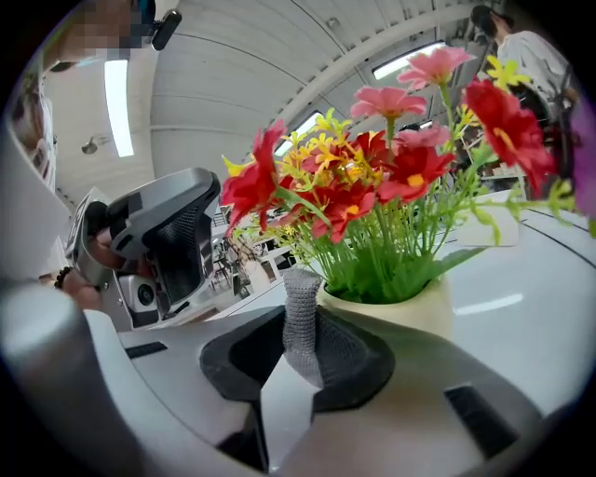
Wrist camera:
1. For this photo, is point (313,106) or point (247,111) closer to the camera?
point (247,111)
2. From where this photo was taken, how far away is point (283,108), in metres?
1.88
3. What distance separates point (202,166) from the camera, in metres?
2.46
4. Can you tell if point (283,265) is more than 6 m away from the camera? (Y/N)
N
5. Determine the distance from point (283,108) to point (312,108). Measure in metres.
0.59
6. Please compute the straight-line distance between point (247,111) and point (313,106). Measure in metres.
1.20
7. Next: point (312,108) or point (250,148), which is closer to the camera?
point (312,108)
